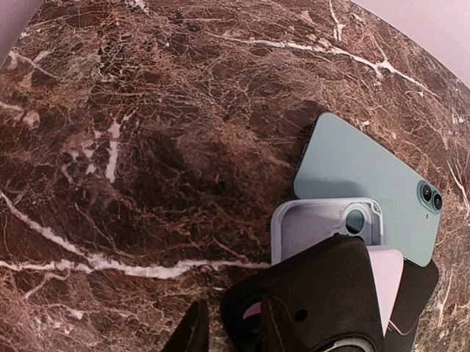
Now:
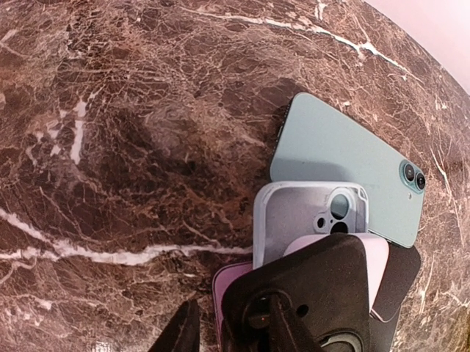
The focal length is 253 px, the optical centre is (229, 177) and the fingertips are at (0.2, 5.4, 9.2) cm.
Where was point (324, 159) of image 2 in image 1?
[344, 178]
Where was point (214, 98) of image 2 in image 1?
[241, 121]
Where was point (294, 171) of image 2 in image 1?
[316, 190]
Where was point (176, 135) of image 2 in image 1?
[207, 156]
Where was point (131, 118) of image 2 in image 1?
[163, 140]
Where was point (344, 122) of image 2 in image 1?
[363, 141]
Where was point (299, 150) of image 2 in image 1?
[321, 170]
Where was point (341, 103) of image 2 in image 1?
[361, 123]
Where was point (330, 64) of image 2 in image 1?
[350, 85]
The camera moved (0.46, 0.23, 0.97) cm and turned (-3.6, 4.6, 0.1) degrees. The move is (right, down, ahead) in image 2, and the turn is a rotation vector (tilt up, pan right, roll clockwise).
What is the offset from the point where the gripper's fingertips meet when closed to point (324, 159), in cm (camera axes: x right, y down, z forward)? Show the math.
In image 1: (344, 178)
Lens distortion: small
Without the rotation = (344, 178) rotated by (3.6, -4.6, -0.1) degrees = (320, 162)
Disparity in x = 320 - 324 = -4 px, too small to triangulate
Depth ≈ 15.2 cm
Right of the camera ≈ 6.0 cm
Down from the camera ≈ -1.1 cm
Offset = (right, down, depth) - fingertips = (6.0, -1.1, 15.2) - (0.2, 5.4, 9.2) = (5.8, -6.5, 6.0) cm
Is that point where the fingertips would close? no
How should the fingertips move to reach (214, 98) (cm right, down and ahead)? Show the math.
In image 1: (241, 121)
Lens distortion: small
Without the rotation = (241, 121) rotated by (3.6, -4.6, -0.1) degrees = (221, 104)
Disparity in x = 221 - 214 = 7 px, too small to triangulate
Depth ≈ 15.5 cm
Right of the camera ≈ -1.0 cm
Down from the camera ≈ -5.0 cm
Offset = (right, down, depth) - fingertips = (-1.0, -5.0, 15.5) - (0.2, 5.4, 9.2) = (-1.2, -10.4, 6.3) cm
Is that point where the fingertips would close? no
